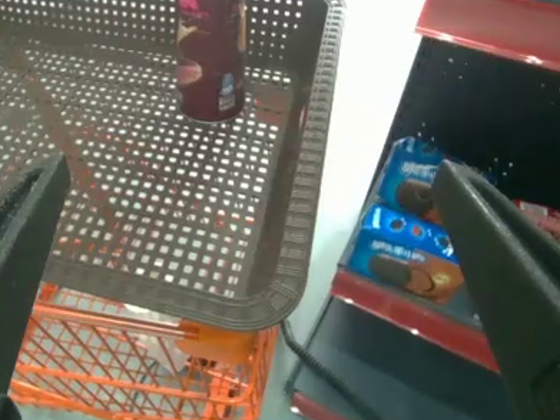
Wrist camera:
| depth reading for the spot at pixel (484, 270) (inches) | 4.4 |
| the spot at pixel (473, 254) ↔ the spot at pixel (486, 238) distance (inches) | 0.3 |
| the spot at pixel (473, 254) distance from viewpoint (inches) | 4.6 |
